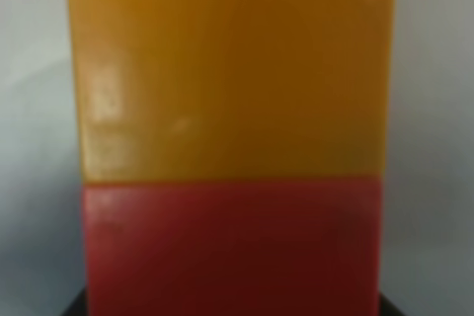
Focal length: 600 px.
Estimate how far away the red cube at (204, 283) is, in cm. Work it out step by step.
Physical size ~ 4.1 cm
Edges: (88, 283), (376, 283)
Size in pixels = 376 - 88 = 288 px
Depth = focal length * physical size / size in pixels = 600 * 4.1 / 288 = 8.5 cm
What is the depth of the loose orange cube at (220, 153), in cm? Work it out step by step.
Physical size ~ 4.1 cm
Edges: (81, 153), (384, 153)
Size in pixels = 384 - 81 = 303 px
Depth = focal length * physical size / size in pixels = 600 * 4.1 / 303 = 8.1 cm
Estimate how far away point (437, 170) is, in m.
0.115
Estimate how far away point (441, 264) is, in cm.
11.9
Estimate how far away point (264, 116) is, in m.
0.079
